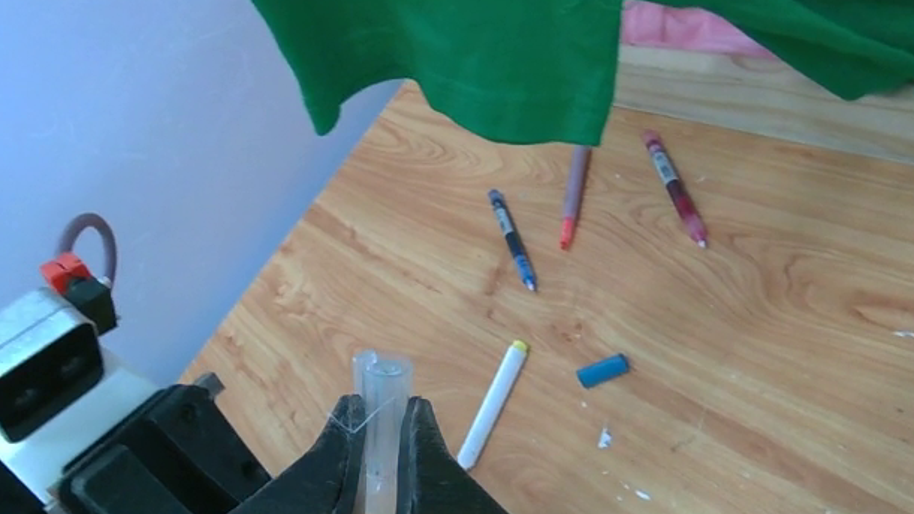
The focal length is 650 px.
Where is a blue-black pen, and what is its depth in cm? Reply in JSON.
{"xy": [494, 194], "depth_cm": 54.5}
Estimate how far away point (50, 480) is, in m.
0.23
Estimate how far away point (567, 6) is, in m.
0.23
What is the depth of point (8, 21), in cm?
56.1
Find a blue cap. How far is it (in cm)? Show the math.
Position in the image: (600, 372)
Endpoints: (580, 380), (627, 361)
Span in the image = √((627 − 580)² + (380 − 361)²) = 51 px
True span ≈ 3.1 cm
Depth = focal length × true span / span in the image = 650 × 3.1 / 51 = 39.5 cm
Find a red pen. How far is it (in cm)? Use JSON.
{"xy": [684, 205], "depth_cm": 42.3}
